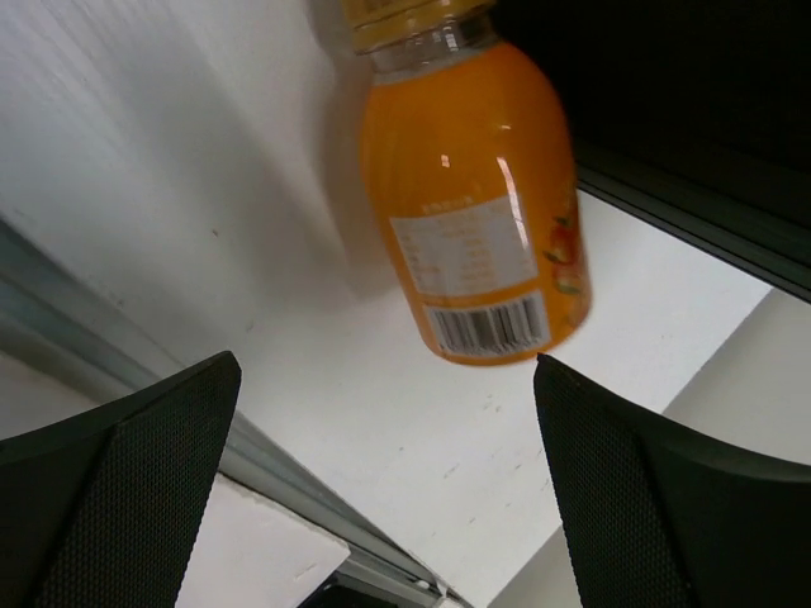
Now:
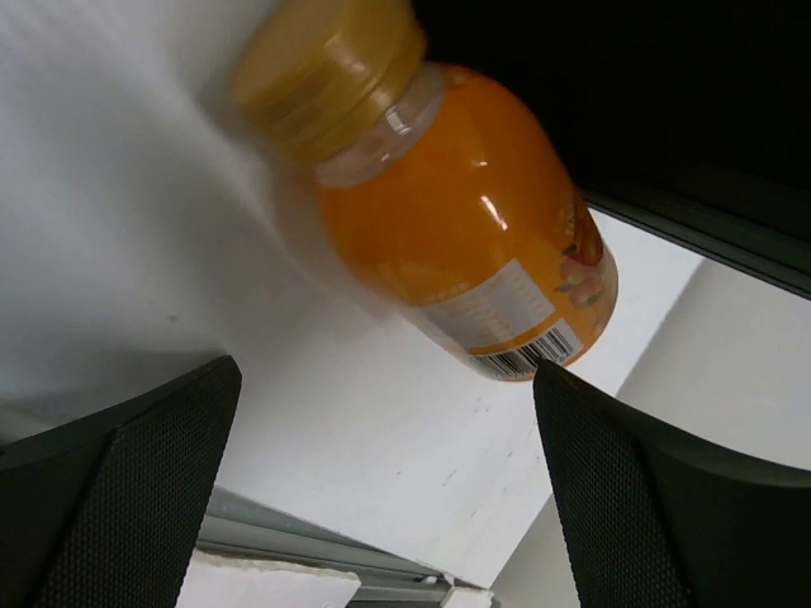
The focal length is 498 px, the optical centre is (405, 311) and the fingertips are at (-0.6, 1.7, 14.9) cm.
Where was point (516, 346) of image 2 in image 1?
[491, 304]
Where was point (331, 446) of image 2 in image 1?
[340, 401]
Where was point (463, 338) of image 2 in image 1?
[446, 276]
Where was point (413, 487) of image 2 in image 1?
[415, 469]
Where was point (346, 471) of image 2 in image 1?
[352, 432]
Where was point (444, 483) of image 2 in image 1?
[445, 475]
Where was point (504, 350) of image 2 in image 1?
[479, 306]
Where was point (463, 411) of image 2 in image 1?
[472, 403]
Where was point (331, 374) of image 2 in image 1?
[347, 328]
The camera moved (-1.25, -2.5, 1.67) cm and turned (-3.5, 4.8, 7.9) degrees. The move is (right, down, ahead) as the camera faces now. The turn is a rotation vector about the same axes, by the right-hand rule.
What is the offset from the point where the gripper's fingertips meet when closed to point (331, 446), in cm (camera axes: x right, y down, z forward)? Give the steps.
Same point in image 1: (340, 401)
Lens distortion: small
Without the rotation = (340, 401) rotated by (3.5, -4.8, -7.9) degrees = (309, 382)
Parallax in y = 382 - 446 = -64 px
Pixels from centre = 382 - 311 = 71 px
Depth = (focal length * move down - pixels from centre * move ahead) / parallax = (498 * (-2.5) - 71 * 1.67) / (-64) = (-1245 - 118.57) / (-64) = -1363.57 / (-64) = 21.3 cm
Right of the camera = (x - centre x) * depth / focal length = (331 - 405) * 21.3 / 498 = -3.2 cm
Down from the camera = (y - centre y) * depth / focal length = (446 - 311) * 21.3 / 498 = 5.8 cm
Offset = (right, down, depth) - fingertips = (-3.2, 5.8, 21.3) - (-0.6, 1.7, 14.9) = (-2.6, 4.1, 6.4) cm
If I closed now, would that point be between the fingertips? no
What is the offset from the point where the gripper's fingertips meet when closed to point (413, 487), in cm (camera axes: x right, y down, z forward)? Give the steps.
Same point in image 1: (415, 469)
Lens distortion: small
Without the rotation = (415, 469) rotated by (3.5, -4.8, -7.9) degrees = (393, 436)
Parallax in y = 436 - 487 = -51 px
Pixels from centre = 436 - 311 = 125 px
Depth = (focal length * move down - pixels from centre * move ahead) / parallax = (498 * (-2.5) - 125 * 1.67) / (-51) = (-1245 - 208.75) / (-51) = -1453.75 / (-51) = 28.5 cm
Right of the camera = (x - centre x) * depth / focal length = (413 - 405) * 28.5 / 498 = 0.5 cm
Down from the camera = (y - centre y) * depth / focal length = (487 - 311) * 28.5 / 498 = 10.1 cm
Offset = (right, down, depth) - fingertips = (0.5, 10.1, 28.5) - (-0.6, 1.7, 14.9) = (1.1, 8.4, 13.6) cm
If I closed now, would that point be between the fingertips? no
